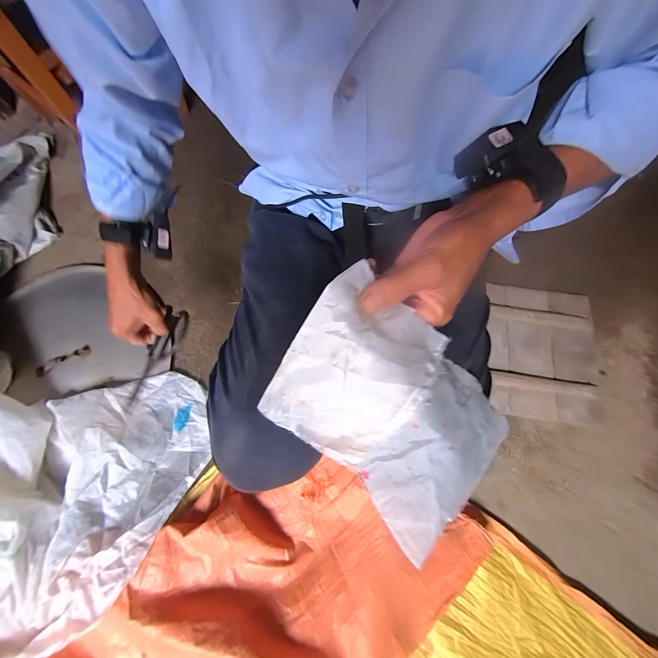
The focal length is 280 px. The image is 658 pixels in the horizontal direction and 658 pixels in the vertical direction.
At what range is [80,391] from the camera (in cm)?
59.3

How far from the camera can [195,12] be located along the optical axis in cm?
17.3

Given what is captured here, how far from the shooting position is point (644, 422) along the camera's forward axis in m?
0.645

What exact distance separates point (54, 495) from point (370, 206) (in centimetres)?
80.6

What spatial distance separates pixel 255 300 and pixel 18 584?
25.70 inches

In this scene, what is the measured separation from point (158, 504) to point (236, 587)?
8.31 inches

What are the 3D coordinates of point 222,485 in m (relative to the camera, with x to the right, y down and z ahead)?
(-0.219, 0.323, 0.569)

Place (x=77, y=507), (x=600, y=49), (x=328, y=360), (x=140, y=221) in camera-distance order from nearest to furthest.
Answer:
(x=328, y=360) → (x=600, y=49) → (x=140, y=221) → (x=77, y=507)

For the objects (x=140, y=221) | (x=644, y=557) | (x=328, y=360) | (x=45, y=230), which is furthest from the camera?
(x=45, y=230)

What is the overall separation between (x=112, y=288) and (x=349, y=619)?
669mm

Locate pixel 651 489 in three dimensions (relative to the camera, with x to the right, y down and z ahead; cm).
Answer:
(72.4, 36.0, 61.9)

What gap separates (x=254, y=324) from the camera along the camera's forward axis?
0.278 metres

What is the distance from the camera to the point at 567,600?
21.32 inches

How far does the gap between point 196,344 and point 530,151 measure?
0.704 metres

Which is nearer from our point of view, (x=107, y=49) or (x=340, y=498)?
(x=107, y=49)

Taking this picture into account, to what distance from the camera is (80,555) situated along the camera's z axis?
1.587ft

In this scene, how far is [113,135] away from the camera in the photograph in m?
0.342

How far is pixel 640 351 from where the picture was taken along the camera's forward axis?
0.700 m

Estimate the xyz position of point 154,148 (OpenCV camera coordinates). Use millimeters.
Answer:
(-247, -256, 391)

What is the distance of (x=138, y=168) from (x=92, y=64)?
12.4 centimetres

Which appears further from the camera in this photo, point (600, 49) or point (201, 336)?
point (201, 336)

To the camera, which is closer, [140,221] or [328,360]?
[328,360]

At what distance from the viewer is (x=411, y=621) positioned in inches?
19.47
